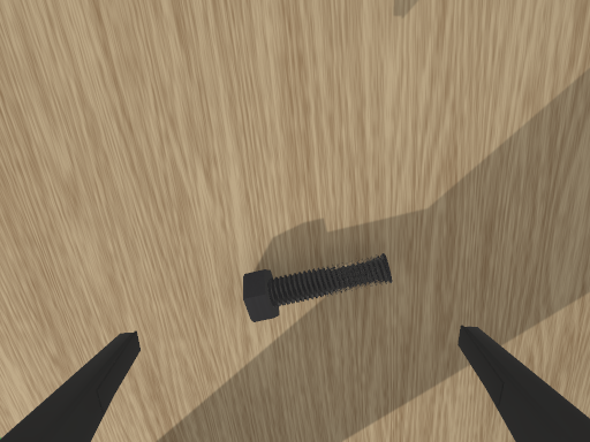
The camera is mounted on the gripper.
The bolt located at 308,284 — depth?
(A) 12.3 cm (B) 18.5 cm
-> B
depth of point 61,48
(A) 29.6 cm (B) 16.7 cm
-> B
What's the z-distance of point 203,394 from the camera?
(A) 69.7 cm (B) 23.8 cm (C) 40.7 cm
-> B
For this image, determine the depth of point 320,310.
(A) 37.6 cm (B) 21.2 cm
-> B
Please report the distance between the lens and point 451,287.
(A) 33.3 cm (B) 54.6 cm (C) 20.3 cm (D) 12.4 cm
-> C
